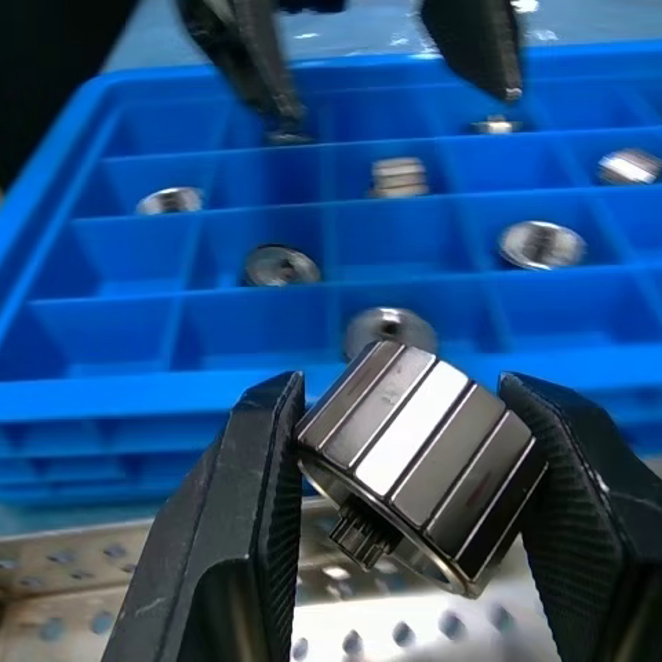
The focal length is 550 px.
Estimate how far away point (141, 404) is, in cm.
13.8
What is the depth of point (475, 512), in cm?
7.3
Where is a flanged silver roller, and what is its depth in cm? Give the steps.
Location: (430, 469)
Edges: (313, 407), (515, 533)
Apparent span = √((515 − 313)² + (533 − 407)²) = 238 px
Actual span ≈ 3.4 cm
Depth = focal length × actual span ÷ apparent span = 550 × 3.4 ÷ 238 = 7.9 cm
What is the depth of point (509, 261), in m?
0.22
